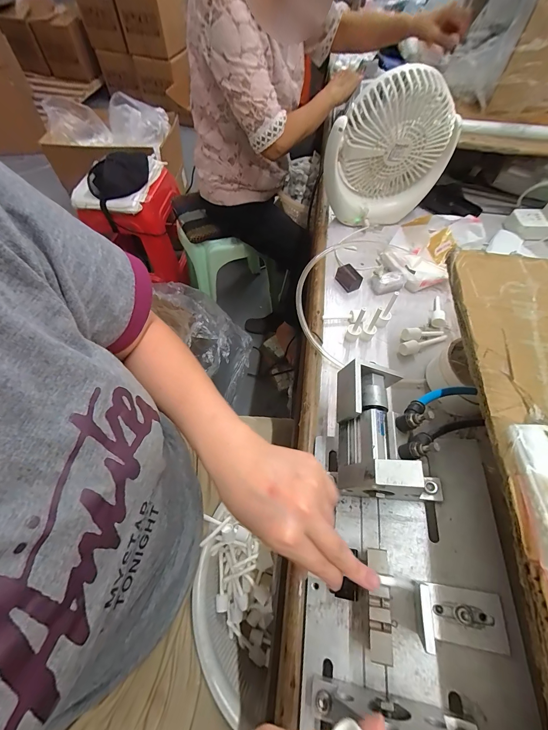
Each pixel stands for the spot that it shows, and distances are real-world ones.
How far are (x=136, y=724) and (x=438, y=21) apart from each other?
127.1 cm

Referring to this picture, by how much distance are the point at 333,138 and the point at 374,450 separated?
1.556ft

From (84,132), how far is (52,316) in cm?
157.9

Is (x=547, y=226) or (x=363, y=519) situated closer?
(x=363, y=519)

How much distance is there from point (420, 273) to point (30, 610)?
0.537 m

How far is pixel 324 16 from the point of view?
70.6 cm

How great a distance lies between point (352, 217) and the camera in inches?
21.89

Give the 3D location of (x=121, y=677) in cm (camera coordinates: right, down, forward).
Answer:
(-16.1, 33.1, 31.7)

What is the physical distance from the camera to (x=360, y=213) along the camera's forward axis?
0.543 meters

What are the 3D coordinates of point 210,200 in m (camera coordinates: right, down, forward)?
(-0.185, -0.477, 0.868)

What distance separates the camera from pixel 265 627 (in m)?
0.464

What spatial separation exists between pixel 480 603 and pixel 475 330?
0.221 meters

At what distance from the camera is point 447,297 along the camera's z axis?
0.486 meters

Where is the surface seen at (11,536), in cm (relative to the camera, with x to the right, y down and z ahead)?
(-13.1, 8.6, 14.9)

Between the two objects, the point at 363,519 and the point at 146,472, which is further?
the point at 363,519

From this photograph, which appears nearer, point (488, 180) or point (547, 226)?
point (547, 226)

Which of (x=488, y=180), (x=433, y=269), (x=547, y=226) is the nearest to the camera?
(x=433, y=269)

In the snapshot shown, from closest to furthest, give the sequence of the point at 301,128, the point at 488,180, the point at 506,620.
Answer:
the point at 506,620
the point at 488,180
the point at 301,128

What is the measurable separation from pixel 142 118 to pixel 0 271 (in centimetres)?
148.8

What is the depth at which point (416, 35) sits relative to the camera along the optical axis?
0.682 m

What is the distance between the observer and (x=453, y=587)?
0.789 ft

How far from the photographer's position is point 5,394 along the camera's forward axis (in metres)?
0.159

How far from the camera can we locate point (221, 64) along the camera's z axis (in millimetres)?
589
